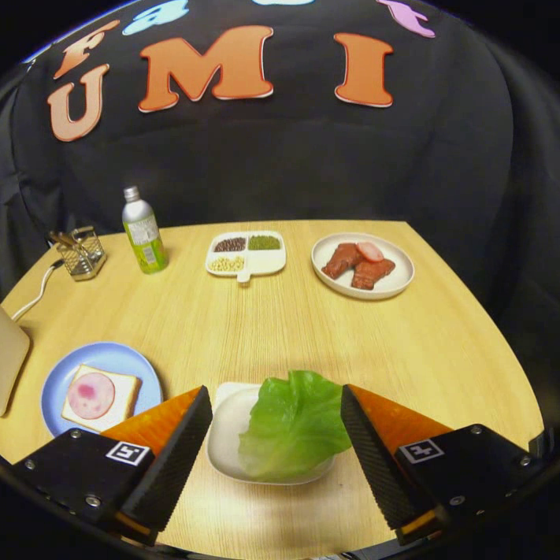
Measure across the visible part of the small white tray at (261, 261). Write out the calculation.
Real span ≈ 16.3 cm
Edge pixels: (205, 259), (286, 254)
Span in pixels = √((286 − 205)² + (259 − 254)²) = 81 px
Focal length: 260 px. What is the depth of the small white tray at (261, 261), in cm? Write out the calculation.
Distance = focal length × real span / span in pixels = 260 × 16.3 / 81 = 52.3 cm
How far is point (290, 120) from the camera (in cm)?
51.6
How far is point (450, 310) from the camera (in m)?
0.368
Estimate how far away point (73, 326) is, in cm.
37.1
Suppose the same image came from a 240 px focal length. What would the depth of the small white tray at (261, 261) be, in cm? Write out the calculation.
Distance = focal length × real span / span in pixels = 240 × 16.3 / 81 = 48.3 cm
